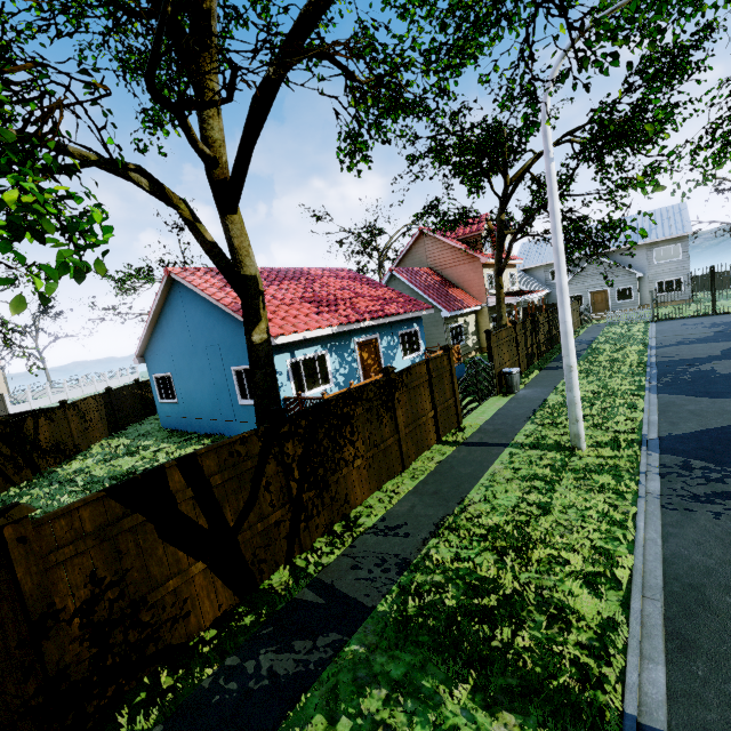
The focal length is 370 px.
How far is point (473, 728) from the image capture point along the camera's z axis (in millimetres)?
3475

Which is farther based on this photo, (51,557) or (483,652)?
(483,652)

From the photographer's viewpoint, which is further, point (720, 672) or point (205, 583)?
point (205, 583)

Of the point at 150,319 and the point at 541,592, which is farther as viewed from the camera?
the point at 150,319

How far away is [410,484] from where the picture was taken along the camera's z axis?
838 cm

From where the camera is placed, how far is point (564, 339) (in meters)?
8.41

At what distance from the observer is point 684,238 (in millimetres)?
33062

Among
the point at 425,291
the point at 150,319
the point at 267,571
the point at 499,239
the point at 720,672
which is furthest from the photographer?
the point at 425,291

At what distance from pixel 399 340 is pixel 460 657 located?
1424cm

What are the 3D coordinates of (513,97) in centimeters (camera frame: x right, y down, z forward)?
(604, -1094, 1493)

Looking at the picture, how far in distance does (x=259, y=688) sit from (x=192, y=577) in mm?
1612

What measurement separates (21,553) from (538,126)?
942 cm

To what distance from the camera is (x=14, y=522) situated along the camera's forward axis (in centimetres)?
360

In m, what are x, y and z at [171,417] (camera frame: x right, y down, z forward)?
(-9.26, 2.49, 17.48)

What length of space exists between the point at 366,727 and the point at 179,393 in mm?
15483

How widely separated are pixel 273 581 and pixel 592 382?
13649mm

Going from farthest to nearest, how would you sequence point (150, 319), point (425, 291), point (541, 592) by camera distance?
1. point (425, 291)
2. point (150, 319)
3. point (541, 592)

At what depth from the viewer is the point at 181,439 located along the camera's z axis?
50.6 feet

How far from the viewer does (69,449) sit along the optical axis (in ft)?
51.3

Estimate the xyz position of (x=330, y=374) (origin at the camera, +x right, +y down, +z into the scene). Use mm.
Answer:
(-1319, 324, 13844)

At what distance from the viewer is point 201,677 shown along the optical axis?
14.5 feet

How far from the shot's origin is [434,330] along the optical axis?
73.8 feet

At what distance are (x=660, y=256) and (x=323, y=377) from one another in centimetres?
3749
